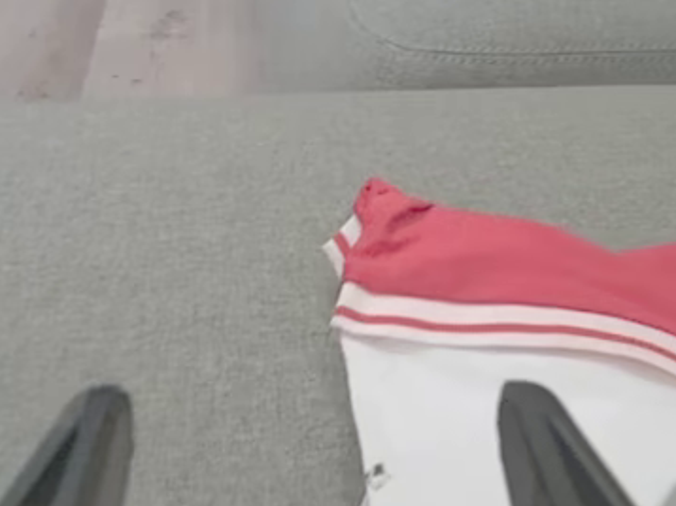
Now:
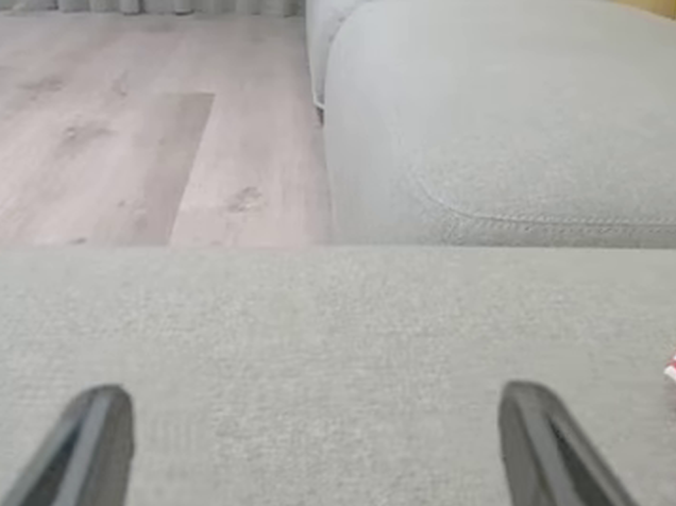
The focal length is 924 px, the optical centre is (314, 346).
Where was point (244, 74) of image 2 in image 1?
out of view
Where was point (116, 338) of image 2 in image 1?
out of view
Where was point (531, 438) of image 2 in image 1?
on the gripper
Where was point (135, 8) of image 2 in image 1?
out of view
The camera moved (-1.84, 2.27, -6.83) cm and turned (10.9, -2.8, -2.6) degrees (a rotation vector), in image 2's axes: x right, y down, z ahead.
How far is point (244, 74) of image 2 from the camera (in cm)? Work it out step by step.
Same point in image 1: out of view, so can't triangulate
Depth by eye ≈ 259.3 cm
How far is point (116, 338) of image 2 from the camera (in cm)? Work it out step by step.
Same point in image 1: out of view, so can't triangulate
Depth by eye ≈ 38.6 cm
